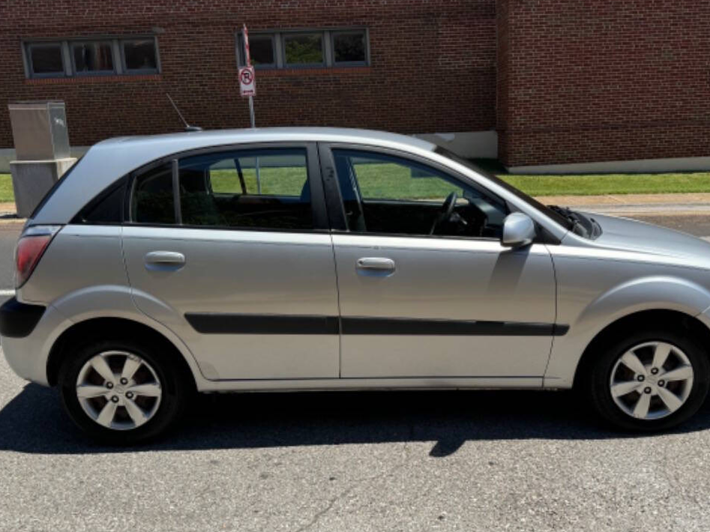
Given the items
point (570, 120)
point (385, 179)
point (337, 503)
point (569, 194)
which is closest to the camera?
point (337, 503)

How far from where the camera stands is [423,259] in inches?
156

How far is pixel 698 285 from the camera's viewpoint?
157 inches

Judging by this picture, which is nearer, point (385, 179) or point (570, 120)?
point (385, 179)

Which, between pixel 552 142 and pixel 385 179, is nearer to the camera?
pixel 385 179

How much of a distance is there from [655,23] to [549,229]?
13.9m

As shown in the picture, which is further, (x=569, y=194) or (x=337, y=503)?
(x=569, y=194)

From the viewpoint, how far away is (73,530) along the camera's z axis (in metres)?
3.38

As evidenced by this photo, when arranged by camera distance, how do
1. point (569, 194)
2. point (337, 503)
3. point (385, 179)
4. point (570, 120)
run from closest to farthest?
point (337, 503) < point (385, 179) < point (569, 194) < point (570, 120)

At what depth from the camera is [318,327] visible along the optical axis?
403cm

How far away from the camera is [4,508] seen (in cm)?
360

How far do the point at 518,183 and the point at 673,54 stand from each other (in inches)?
181

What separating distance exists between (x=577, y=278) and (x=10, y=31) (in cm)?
1821

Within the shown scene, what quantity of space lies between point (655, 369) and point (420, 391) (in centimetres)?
145

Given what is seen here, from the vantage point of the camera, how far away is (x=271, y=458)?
4001mm

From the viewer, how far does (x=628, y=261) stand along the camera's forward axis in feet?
13.0

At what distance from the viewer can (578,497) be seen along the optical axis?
3.47 m

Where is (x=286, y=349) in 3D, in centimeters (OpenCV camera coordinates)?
(-36, 44, 408)

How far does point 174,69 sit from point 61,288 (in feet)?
51.7

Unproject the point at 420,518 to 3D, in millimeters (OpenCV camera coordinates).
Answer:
(289, 1104, 3355)

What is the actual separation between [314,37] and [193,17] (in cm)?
284

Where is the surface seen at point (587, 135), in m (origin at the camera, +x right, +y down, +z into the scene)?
(5.11, -2.86, 16.77)

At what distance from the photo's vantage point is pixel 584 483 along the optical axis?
3.59m
